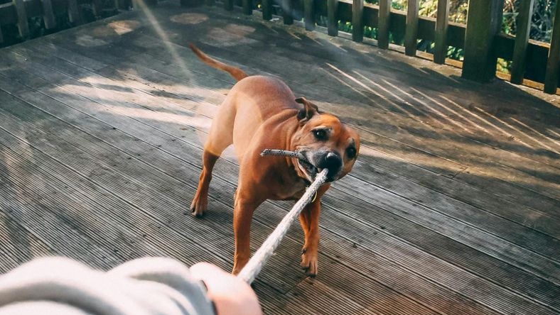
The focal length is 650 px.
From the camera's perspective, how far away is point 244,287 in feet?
2.11

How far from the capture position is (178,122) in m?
4.34

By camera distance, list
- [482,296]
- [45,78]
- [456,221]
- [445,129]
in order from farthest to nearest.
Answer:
[45,78], [445,129], [456,221], [482,296]

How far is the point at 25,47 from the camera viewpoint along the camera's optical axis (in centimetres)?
574

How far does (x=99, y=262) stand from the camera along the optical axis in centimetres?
290

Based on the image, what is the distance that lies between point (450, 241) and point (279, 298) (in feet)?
2.94

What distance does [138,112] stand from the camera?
4.49m

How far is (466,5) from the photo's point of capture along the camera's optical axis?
6340 millimetres

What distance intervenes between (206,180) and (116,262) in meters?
0.60

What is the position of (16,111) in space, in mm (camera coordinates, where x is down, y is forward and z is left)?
(-320, 4514, 1818)

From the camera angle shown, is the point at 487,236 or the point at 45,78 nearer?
the point at 487,236

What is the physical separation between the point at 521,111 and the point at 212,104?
6.84 feet

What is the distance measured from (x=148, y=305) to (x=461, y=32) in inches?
193

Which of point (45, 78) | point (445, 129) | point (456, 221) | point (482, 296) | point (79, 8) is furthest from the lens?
point (79, 8)

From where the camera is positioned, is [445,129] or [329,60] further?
[329,60]

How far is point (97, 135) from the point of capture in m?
4.17

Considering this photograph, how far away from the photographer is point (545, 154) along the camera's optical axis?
3.81 metres

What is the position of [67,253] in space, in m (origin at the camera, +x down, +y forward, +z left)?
(0.44, 2.95, 0.97)

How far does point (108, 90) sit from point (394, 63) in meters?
2.24

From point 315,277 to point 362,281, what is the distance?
200 mm

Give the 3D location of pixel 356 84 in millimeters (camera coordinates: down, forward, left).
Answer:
(-539, 4869, -567)

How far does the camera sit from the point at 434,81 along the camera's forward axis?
4.90 metres

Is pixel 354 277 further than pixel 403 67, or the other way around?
pixel 403 67
